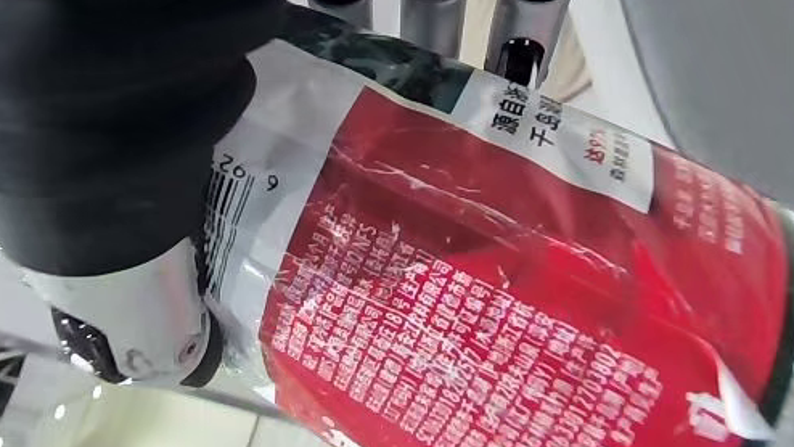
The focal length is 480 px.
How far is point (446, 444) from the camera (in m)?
0.076
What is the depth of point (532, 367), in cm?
7.1
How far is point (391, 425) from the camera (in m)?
0.078
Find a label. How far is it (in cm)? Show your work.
Position in the image: (537, 341)
Endpoints: (311, 190), (751, 438)
Size in the image = sqrt((751 - 311)**2 + (438 - 190)**2) = 505 px
Physical size ~ 7.2 cm
Distance = focal length * physical size / size in the image = 480 * 7.2 / 505 = 6.8 cm
